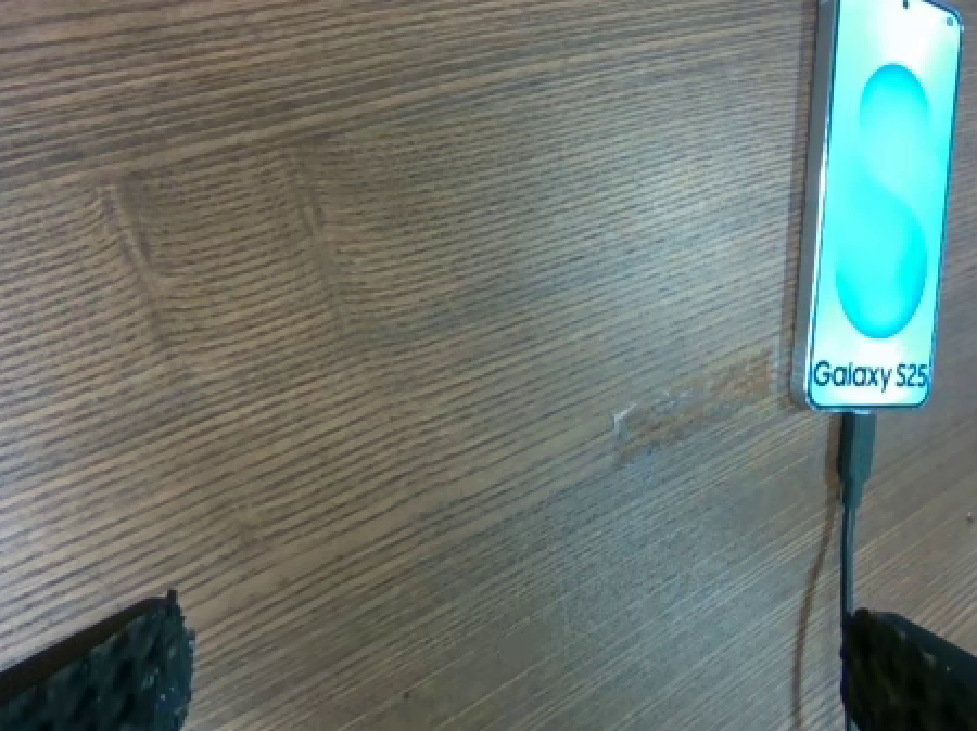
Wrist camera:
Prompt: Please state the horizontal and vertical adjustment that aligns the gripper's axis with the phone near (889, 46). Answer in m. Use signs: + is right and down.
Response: (+0.120, -0.074)

